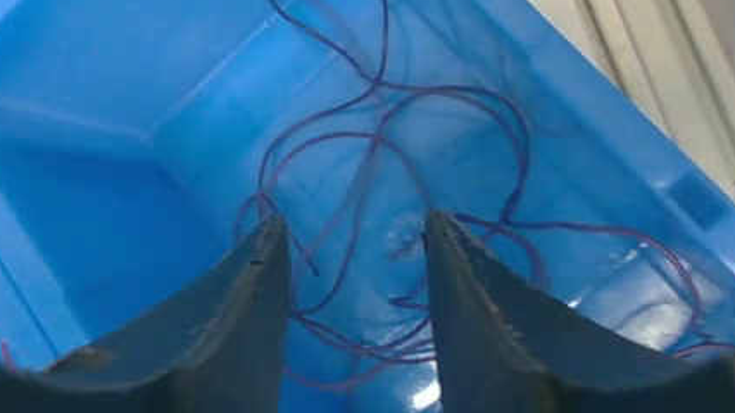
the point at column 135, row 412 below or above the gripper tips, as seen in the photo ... below
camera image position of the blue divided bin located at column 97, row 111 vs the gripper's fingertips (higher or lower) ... higher
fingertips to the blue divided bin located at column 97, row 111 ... 15.5 cm
